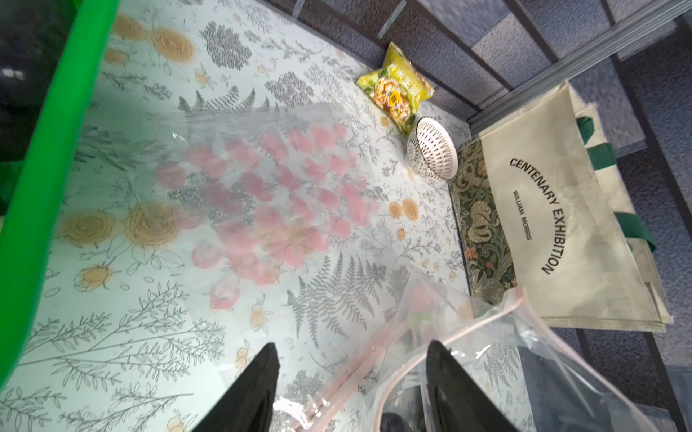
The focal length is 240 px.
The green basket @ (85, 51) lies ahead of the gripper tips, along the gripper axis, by 4.2 inches.
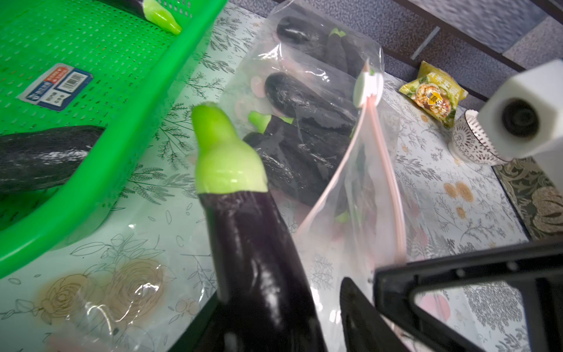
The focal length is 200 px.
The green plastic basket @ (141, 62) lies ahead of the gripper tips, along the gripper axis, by 8.5 inches.
